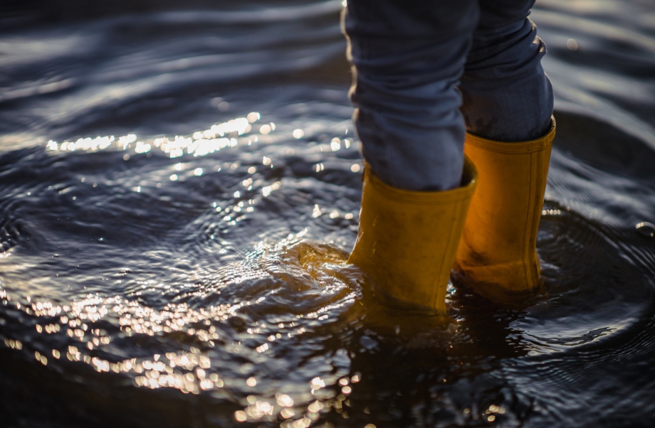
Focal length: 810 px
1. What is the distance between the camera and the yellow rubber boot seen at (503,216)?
92.7 cm
